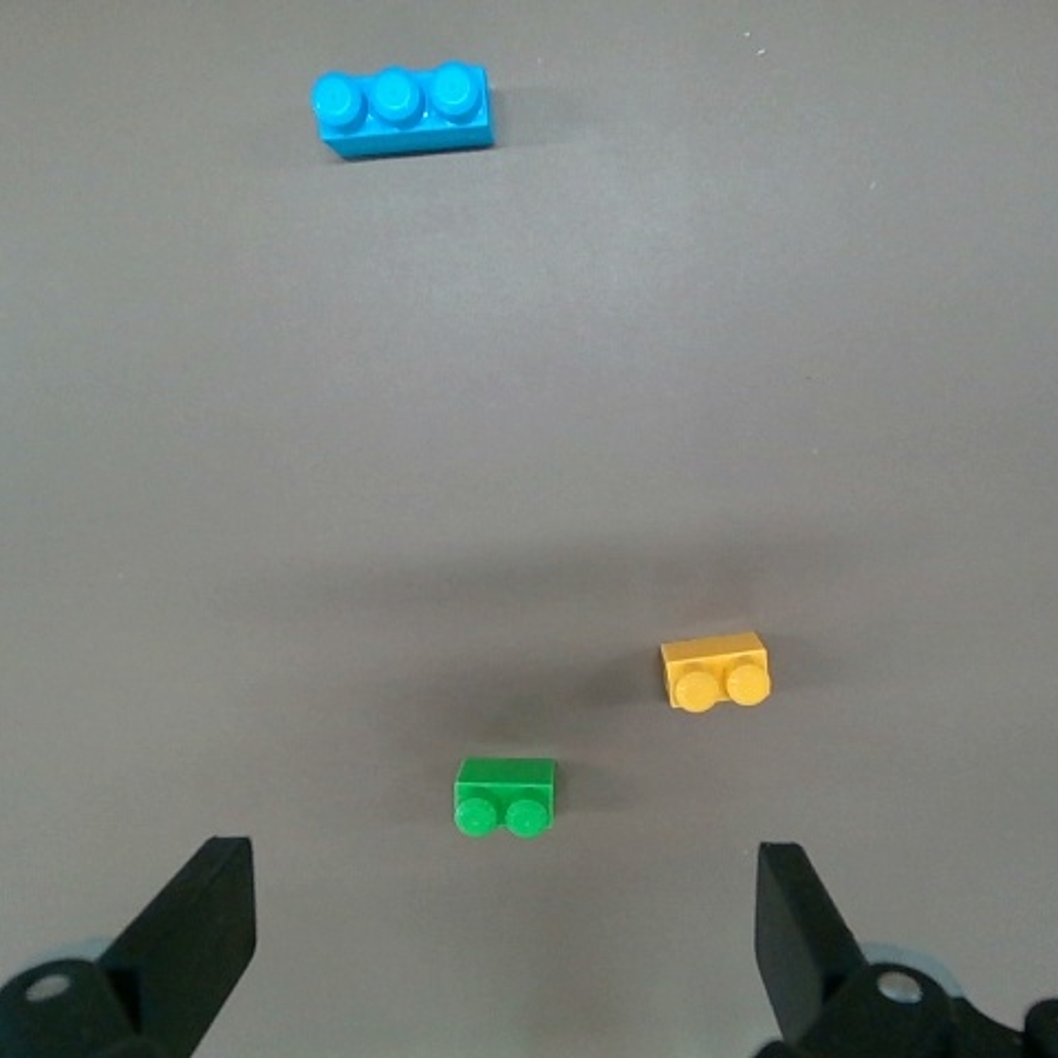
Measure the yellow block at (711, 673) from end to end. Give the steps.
Physical size ≈ 6.1 cm
Opposite edges: (667, 679), (767, 666)
Size in the image = √((767 - 667)² + (679 - 666)²) = 101 px
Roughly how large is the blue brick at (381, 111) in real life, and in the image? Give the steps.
Physical size ≈ 9.4 cm
Opposite edges: (315, 117), (489, 103)
Size in the image = √((489 - 315)² + (117 - 103)²) = 175 px
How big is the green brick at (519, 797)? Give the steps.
Physical size ≈ 6.3 cm
Opposite edges: (455, 797), (554, 797)
Size in the image = 554 - 455 = 99 px
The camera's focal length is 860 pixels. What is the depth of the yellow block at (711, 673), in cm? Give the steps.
Distance = focal length · physical size / size in the image = 860 · 6.1 / 101 = 51.9 cm
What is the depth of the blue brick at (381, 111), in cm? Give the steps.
Distance = focal length · physical size / size in the image = 860 · 9.4 / 175 = 46.2 cm
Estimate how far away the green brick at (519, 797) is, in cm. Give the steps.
Distance = focal length · physical size / size in the image = 860 · 6.3 / 99 = 54.7 cm
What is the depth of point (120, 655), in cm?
56.6
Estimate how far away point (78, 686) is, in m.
0.571
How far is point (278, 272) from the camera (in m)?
0.516
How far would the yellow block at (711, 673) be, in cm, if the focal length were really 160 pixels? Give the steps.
Distance = focal length · physical size / size in the image = 160 · 6.1 / 101 = 9.7 cm
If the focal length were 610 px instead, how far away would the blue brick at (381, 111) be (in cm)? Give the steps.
Distance = focal length · physical size / size in the image = 610 · 9.4 / 175 = 32.8 cm
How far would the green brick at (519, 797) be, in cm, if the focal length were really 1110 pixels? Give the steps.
Distance = focal length · physical size / size in the image = 1110 · 6.3 / 99 = 70.6 cm
